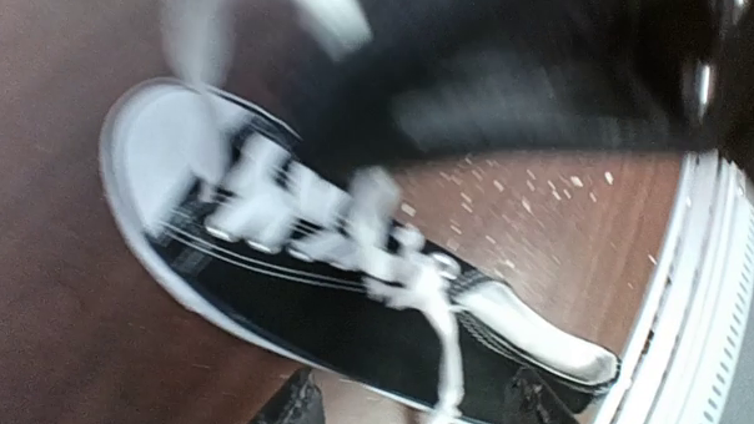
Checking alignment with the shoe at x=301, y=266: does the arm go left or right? left
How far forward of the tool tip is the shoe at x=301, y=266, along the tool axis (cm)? approximately 6.9 centimetres
